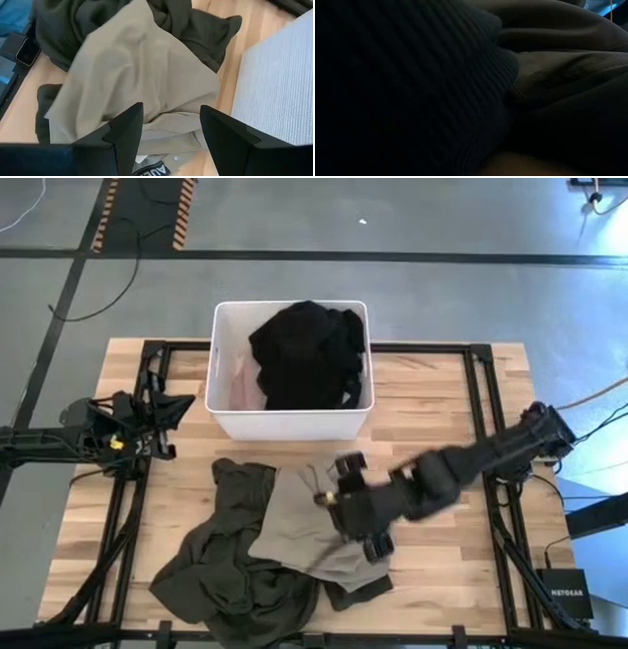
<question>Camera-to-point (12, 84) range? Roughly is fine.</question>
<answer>292 mm.</answer>
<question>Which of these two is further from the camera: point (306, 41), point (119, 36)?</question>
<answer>Point (306, 41).</answer>
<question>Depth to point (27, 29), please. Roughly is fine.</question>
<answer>275 mm.</answer>
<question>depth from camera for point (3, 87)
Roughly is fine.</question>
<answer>288 mm.</answer>
